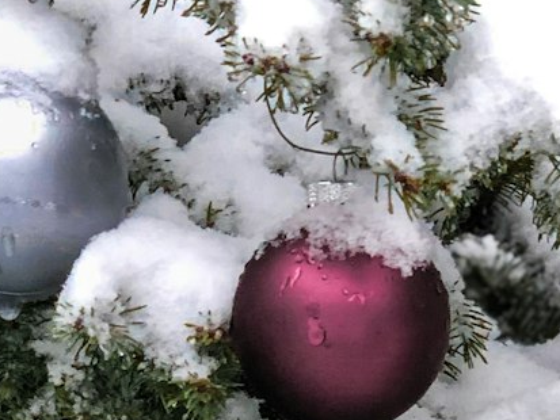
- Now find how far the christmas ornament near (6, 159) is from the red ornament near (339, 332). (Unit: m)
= 0.105
